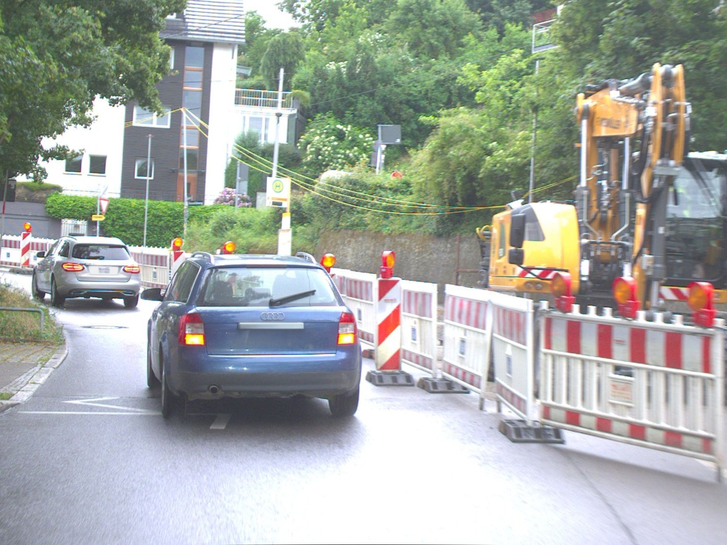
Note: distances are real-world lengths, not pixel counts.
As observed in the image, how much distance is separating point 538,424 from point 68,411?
4.37m

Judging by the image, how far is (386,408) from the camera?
1464 centimetres

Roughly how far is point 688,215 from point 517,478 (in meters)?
10.3

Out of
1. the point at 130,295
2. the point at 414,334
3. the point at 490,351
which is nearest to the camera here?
the point at 490,351

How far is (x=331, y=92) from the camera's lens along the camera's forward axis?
256 ft

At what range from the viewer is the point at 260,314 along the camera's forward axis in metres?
12.4

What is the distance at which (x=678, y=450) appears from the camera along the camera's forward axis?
1086cm

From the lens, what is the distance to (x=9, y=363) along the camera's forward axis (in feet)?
59.3

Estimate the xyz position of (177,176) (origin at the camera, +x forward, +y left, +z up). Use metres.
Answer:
(73.01, 8.73, 4.46)

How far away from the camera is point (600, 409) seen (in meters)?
11.9

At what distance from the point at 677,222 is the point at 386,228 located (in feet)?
96.4

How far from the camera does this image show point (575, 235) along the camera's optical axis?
64.5ft

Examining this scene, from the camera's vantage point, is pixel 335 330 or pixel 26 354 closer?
pixel 335 330

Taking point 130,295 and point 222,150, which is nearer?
point 130,295

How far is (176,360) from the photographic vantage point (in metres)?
13.4

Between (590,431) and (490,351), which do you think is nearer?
(590,431)

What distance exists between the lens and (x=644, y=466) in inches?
448

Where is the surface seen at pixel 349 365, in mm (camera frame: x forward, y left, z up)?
(12469, 111, -740)

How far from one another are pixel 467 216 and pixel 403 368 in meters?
24.9

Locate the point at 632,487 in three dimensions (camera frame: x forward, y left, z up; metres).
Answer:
(10.95, -1.89, -1.50)

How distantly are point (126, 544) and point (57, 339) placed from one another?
13540 mm

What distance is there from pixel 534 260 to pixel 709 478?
8.56 m

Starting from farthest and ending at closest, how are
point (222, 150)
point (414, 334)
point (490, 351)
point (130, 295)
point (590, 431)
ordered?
point (222, 150), point (130, 295), point (414, 334), point (490, 351), point (590, 431)
